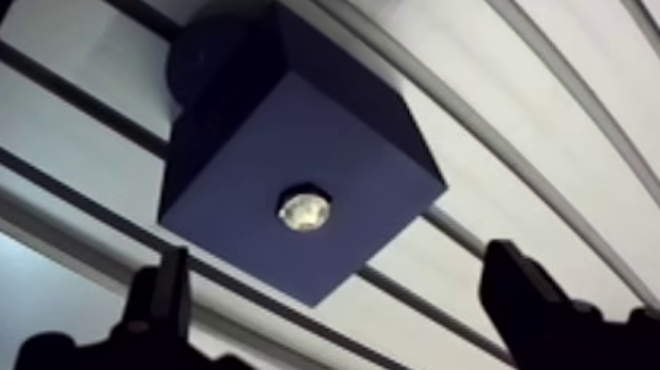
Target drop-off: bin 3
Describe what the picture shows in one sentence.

A dark blue block with a shiny, light-coloured round piece on its face sits on a pale, grooved surface, with two dark gripper fingers at the bottom of the view.

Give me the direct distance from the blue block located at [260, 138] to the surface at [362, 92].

4.8 cm

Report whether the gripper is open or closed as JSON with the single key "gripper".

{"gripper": "open"}

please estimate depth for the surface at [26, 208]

28.1 cm

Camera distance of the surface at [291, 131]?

19.5 cm

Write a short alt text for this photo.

Gripper approaching a dark blue block

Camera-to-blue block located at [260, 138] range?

19.4 cm

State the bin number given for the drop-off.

Bin 3

